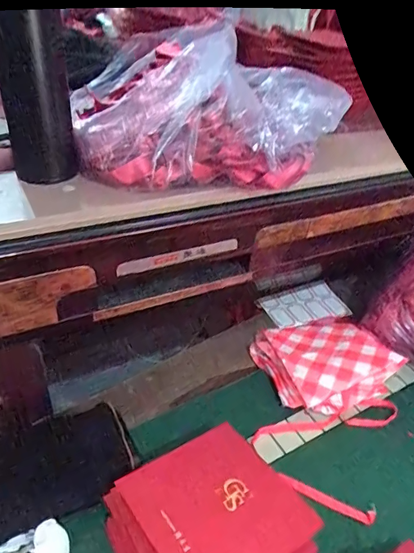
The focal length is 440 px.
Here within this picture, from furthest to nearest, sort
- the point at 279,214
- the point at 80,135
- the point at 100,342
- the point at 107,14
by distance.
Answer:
the point at 107,14 > the point at 100,342 > the point at 279,214 > the point at 80,135

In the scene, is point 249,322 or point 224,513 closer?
point 224,513

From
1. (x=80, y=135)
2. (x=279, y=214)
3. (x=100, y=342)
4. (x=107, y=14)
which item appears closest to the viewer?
(x=80, y=135)

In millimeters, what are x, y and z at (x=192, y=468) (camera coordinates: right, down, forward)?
(-14, 184, 423)

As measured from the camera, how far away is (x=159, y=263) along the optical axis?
1.563 feet

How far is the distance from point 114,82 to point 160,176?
0.199 m

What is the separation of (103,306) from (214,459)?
19.5 cm

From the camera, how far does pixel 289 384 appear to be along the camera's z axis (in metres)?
0.563

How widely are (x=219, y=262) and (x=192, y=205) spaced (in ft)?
0.294

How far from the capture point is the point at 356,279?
27.30 inches

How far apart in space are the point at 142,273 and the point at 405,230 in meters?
0.413

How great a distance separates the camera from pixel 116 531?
1.308 feet

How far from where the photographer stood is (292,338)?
628 mm

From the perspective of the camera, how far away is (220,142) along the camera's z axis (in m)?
0.448

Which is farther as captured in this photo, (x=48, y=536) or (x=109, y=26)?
(x=109, y=26)

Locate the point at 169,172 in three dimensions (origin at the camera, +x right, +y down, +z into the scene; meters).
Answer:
(-0.038, -0.106, 0.450)

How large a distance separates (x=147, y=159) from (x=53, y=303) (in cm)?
17.4

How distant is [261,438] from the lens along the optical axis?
0.527 m

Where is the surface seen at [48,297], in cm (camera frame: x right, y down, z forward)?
(-15.9, 2.1, 44.0)

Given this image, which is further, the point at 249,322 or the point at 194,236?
the point at 249,322

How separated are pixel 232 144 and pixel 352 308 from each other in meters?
0.379

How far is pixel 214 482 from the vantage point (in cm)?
41.8

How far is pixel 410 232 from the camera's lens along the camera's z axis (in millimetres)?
661
